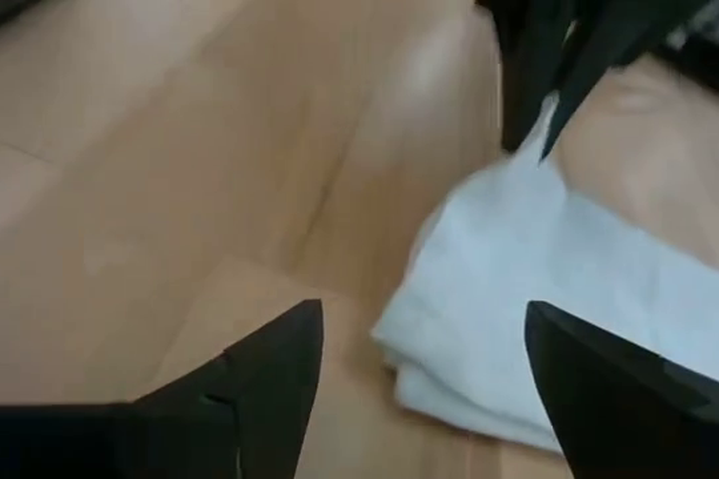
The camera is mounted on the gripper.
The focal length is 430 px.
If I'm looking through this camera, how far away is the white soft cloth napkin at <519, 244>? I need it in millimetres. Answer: 174 millimeters
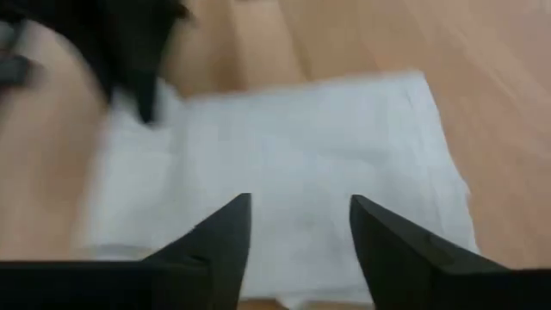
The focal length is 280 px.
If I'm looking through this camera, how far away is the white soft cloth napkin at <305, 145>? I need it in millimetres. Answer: 174 millimeters
